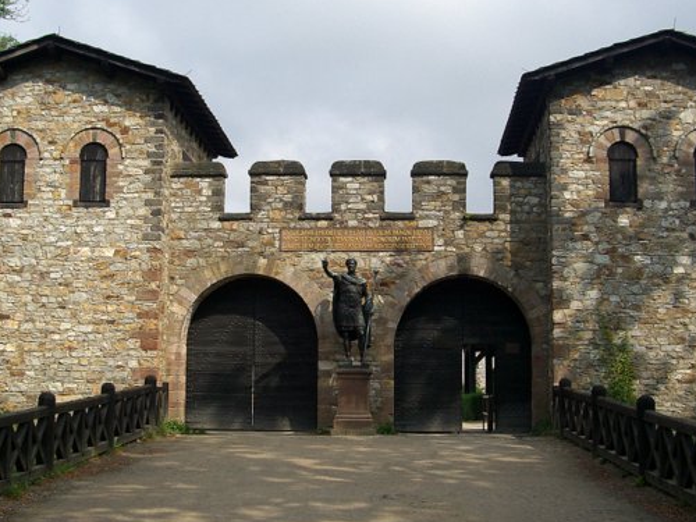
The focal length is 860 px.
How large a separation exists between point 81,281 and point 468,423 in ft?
45.7

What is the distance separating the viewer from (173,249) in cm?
1569

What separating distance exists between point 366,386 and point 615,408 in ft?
16.2

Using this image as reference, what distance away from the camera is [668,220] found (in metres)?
14.8

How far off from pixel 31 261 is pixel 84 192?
151cm

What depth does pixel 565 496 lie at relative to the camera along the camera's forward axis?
9.06m

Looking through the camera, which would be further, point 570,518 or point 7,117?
point 7,117

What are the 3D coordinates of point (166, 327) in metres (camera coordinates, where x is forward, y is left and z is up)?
(15.39, 3.24, -1.19)

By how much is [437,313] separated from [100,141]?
684 centimetres

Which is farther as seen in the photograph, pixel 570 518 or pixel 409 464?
pixel 409 464

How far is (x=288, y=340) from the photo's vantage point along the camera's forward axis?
52.1 ft

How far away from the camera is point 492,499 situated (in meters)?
8.83

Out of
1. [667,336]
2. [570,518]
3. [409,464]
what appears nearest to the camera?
[570,518]

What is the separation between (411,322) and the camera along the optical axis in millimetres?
15846

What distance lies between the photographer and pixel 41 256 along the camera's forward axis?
50.0ft

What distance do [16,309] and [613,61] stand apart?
1130cm

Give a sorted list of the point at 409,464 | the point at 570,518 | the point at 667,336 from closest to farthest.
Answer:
the point at 570,518, the point at 409,464, the point at 667,336

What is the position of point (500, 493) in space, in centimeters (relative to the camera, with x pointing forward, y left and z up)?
(913, -162, -248)

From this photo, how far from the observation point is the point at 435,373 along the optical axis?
51.6 feet

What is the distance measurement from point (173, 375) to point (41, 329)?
241 centimetres

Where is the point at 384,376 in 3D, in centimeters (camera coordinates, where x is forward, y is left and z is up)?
(1524, -65, -205)

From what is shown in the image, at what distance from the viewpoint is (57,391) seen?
14.9 meters
